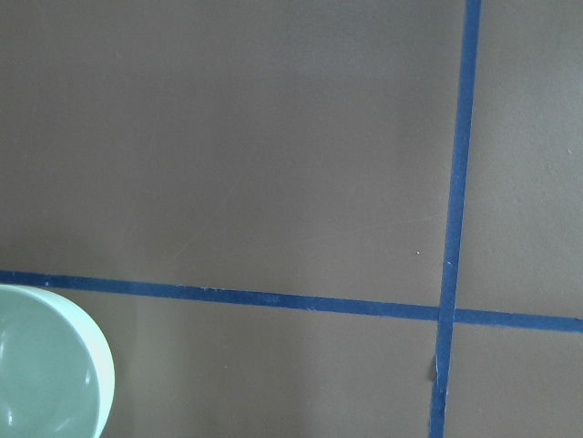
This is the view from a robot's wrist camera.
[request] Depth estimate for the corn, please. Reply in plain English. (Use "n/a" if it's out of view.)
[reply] n/a
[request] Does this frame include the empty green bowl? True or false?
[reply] True.
